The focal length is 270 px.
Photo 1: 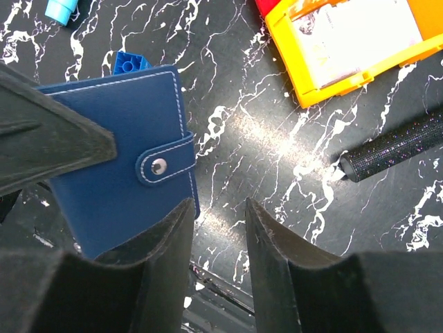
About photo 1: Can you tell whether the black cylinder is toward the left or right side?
right

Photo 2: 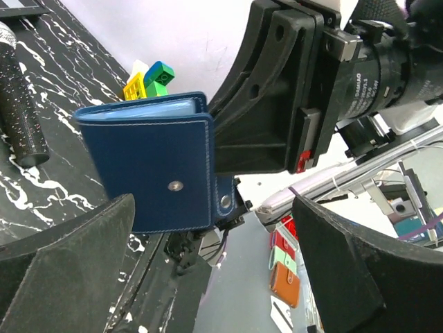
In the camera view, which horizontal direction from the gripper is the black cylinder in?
left

